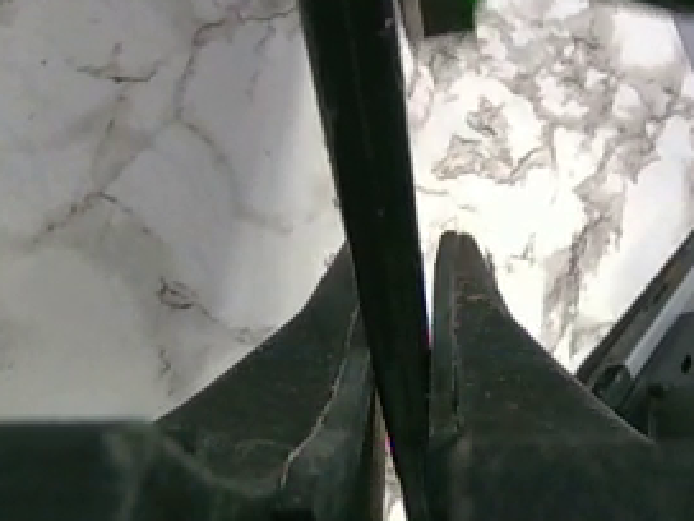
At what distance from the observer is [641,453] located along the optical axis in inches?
1.37

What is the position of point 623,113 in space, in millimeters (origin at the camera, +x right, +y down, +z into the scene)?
(162, -86, 568)

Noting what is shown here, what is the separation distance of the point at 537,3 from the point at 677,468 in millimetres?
516

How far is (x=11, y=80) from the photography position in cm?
28.5

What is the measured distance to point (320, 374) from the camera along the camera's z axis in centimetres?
9.5

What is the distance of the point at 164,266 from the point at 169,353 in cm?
2.6

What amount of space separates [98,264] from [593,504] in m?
0.271

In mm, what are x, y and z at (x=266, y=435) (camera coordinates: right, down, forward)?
(-6, 13, 79)

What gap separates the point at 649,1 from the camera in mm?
229

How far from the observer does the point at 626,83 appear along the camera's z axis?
0.581 m

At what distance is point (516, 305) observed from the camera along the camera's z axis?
44.2 cm

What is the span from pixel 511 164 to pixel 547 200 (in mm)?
31

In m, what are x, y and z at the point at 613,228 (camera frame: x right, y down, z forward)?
(0.143, -0.017, 0.526)

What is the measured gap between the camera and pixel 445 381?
0.092 m

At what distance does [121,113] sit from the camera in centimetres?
30.9

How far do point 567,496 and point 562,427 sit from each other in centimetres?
4.7

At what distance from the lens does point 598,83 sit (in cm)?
55.4

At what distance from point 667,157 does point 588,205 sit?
0.398 feet
